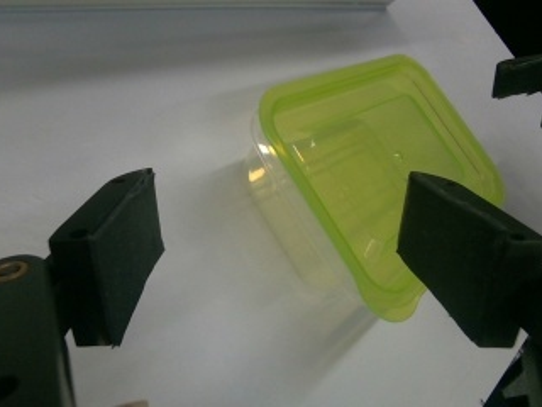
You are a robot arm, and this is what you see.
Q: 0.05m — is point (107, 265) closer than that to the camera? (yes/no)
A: No
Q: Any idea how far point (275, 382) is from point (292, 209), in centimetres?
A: 9cm
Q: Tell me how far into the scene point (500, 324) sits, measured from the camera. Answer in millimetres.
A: 81mm
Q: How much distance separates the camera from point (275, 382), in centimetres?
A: 16cm
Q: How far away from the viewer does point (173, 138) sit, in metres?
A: 0.19m
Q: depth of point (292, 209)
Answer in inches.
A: 8in
